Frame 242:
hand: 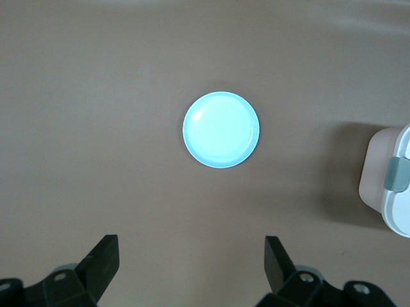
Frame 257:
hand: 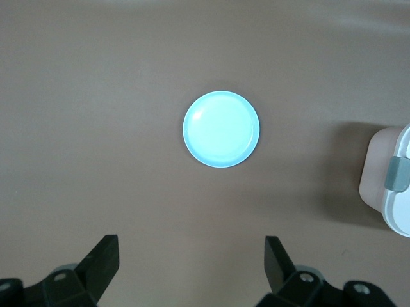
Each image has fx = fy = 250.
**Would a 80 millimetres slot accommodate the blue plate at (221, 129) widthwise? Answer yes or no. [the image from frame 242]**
No.

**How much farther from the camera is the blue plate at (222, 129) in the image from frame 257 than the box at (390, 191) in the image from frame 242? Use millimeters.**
142

